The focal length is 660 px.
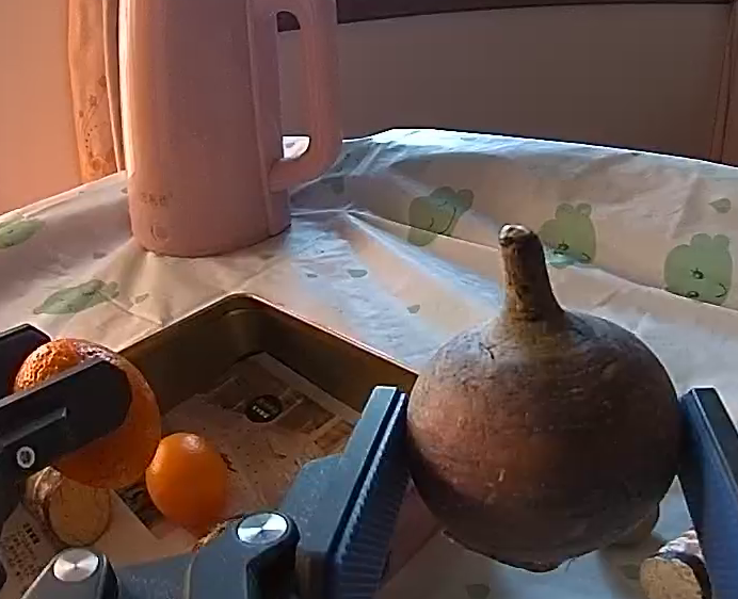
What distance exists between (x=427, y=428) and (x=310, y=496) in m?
0.02

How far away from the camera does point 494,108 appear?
1538mm

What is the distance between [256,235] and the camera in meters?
0.51

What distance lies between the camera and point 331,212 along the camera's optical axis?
1.685 feet

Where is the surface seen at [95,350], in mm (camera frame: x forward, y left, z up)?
(174, 78, -15)

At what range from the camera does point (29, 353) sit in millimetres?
185

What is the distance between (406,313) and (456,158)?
0.15 m

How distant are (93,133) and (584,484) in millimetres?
1086

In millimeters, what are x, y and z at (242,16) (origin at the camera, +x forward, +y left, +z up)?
(430, 98, 194)

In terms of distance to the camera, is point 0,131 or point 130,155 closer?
point 130,155

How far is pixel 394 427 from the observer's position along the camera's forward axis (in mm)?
111

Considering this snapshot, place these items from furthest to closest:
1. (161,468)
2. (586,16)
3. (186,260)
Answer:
(586,16)
(186,260)
(161,468)

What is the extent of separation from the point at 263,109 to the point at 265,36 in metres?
0.05

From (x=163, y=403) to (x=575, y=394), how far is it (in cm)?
26.6

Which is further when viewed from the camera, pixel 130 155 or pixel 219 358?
pixel 130 155

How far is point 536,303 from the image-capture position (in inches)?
4.09

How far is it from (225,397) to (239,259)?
0.563ft

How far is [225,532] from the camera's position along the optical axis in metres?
0.08

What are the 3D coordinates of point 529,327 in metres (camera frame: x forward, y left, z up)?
(0.104, -0.026, -0.005)

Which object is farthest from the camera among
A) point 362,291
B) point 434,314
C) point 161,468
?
point 362,291

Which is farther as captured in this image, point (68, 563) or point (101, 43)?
point (101, 43)

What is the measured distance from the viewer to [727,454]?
8.5 centimetres

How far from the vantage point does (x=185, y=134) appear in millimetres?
459
